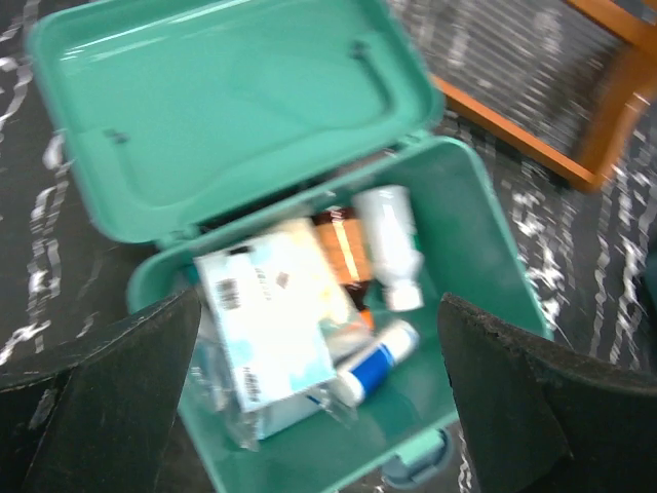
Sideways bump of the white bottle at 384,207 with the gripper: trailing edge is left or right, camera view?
left
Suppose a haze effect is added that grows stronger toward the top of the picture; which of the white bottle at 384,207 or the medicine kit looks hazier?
the medicine kit
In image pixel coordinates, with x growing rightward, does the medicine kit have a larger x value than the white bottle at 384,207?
no
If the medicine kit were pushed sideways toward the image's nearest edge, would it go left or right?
left
